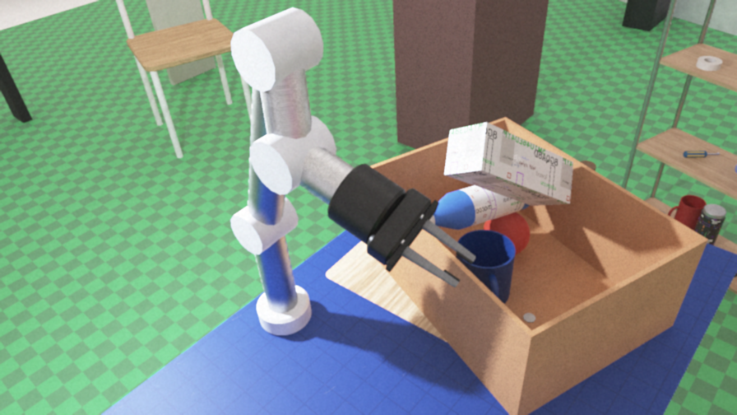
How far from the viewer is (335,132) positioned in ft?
8.93

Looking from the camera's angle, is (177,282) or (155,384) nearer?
(155,384)

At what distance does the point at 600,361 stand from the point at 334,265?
44.7 centimetres

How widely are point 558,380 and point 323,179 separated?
0.42m

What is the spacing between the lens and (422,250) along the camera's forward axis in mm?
801

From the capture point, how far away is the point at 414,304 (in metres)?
0.90

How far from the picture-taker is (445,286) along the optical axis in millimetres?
774

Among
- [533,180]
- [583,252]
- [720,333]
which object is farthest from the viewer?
[720,333]

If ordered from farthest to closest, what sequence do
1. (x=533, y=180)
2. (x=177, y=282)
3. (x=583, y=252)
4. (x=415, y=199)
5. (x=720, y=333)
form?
(x=177, y=282), (x=720, y=333), (x=583, y=252), (x=533, y=180), (x=415, y=199)

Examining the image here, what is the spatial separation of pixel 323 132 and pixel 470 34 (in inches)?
63.76

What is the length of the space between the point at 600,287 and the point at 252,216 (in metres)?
0.56

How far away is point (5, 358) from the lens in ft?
5.73

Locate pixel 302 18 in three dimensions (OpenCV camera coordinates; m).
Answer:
(-0.065, -0.187, 0.553)

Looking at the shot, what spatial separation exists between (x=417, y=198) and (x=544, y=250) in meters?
0.49

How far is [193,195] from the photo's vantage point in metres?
2.38

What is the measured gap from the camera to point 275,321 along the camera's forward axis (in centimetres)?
84.4

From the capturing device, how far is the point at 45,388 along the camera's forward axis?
1.65 metres

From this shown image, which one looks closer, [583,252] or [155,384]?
[155,384]

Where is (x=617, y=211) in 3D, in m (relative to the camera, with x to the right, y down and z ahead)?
(0.375, 0.006, 0.843)

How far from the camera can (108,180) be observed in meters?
2.51

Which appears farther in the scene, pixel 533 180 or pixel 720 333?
pixel 720 333

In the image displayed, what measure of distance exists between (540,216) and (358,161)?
1.55 metres

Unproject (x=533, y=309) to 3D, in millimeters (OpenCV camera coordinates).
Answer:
(257, 158, 871)
